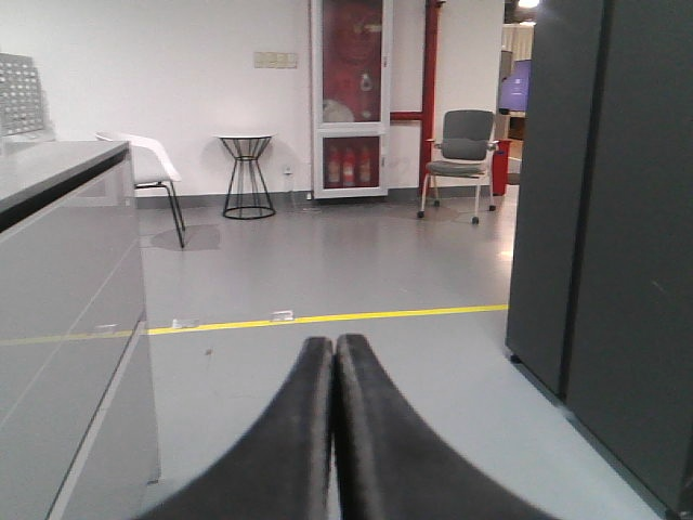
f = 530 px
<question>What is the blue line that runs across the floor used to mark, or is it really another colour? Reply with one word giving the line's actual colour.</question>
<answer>Yellow</answer>
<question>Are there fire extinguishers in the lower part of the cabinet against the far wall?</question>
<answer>Yes, red ones.</answer>
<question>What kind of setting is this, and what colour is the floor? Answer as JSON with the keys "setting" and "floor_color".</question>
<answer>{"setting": "indoor room", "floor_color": "grey"}</answer>
<question>Quick one: depth of the grey cabinet at <54, 324>, in m? Reply in plain English.</question>
<answer>It's roughly 0.74 m from the lens.</answer>
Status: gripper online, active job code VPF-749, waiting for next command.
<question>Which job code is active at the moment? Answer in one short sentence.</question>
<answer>The active job code is VPF-749.</answer>
